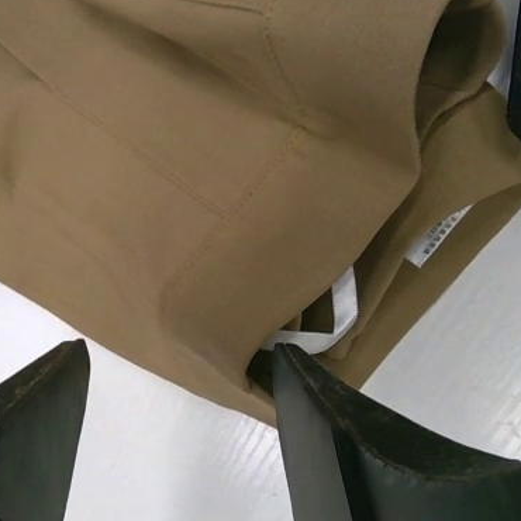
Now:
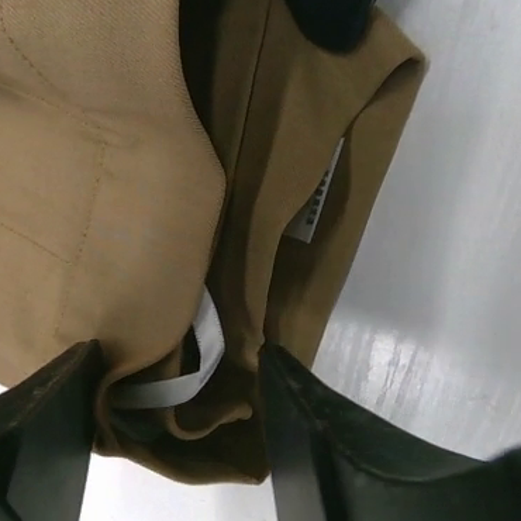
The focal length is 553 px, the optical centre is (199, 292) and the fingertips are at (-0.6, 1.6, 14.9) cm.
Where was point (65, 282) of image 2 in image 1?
[214, 227]
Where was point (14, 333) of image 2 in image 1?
[145, 258]
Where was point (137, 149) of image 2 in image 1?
[336, 141]
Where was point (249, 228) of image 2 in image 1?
[396, 232]
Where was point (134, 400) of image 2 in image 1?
[259, 337]
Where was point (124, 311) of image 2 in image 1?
[267, 262]
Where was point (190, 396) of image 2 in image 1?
[316, 351]
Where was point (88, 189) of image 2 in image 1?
[268, 159]
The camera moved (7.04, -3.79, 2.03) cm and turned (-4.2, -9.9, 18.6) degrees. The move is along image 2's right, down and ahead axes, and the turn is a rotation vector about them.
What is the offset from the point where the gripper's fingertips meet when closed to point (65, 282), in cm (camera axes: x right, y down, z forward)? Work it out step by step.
In image 1: (214, 227)
Lens distortion: small
With the camera's turn undone = (214, 227) rotated by (4.2, 9.9, -18.6) degrees = (281, 168)
Shift in x = 281 - 65 = 216 px
Pixels from centre = 281 - 199 = 82 px
Depth = (focal length × move right - pixels from centre × move ahead) / shift = (553 × 7.04 - 82 × 2.03) / 216 = (3893.12 - 166.46) / 216 = 3726.66 / 216 = 17.3 cm
Right of the camera = (x - centre x) × depth / focal length = (65 - 199) × 17.3 / 553 = -4.2 cm
Down from the camera = (y - centre y) × depth / focal length = (282 - 292) × 17.3 / 553 = -0.3 cm
From the fingertips = (right, down, depth) - fingertips = (-4.2, -0.3, 17.3) - (-0.6, 1.6, 14.9) = (-3.6, -1.9, 2.4) cm
If I closed now, would that point be between the fingertips? no
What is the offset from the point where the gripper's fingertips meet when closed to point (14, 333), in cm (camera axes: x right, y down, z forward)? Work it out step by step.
In image 1: (145, 258)
Lens distortion: small
With the camera's turn undone = (145, 258) rotated by (4.2, 9.9, -18.6) degrees = (225, 222)
Shift in x = 225 - 14 = 211 px
Pixels from centre = 225 - 199 = 26 px
Depth = (focal length × move right - pixels from centre × move ahead) / shift = (553 × 7.04 - 26 × 2.03) / 211 = (3893.12 - 52.78) / 211 = 3840.34 / 211 = 18.2 cm
Right of the camera = (x - centre x) × depth / focal length = (14 - 199) × 18.2 / 553 = -6.1 cm
Down from the camera = (y - centre y) × depth / focal length = (333 - 292) × 18.2 / 553 = 1.3 cm
From the fingertips = (right, down, depth) - fingertips = (-6.1, 1.3, 18.2) - (-0.6, 1.6, 14.9) = (-5.5, -0.3, 3.3) cm
If I closed now, would that point be between the fingertips? no
